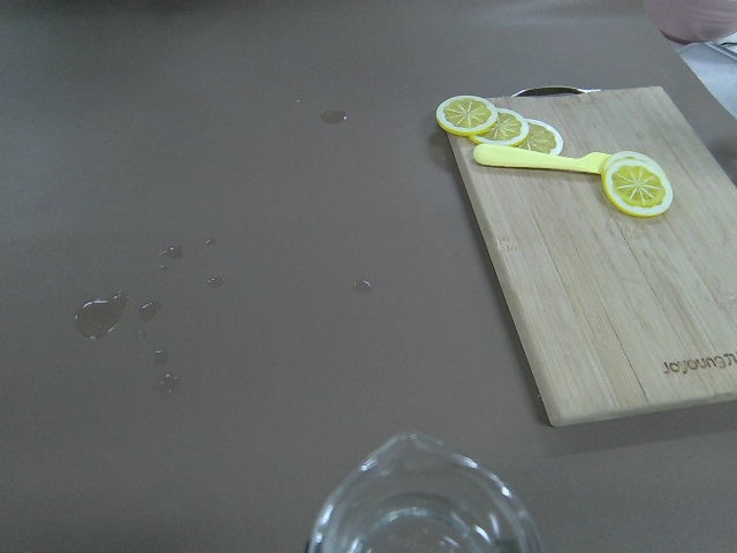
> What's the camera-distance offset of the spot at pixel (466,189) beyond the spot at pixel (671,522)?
~0.149 m
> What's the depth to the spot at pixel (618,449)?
~0.351 m
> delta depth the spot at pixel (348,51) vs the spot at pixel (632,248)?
~0.173 m
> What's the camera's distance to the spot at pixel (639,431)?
~0.359 m
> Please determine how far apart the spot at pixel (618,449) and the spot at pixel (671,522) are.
~0.049 m
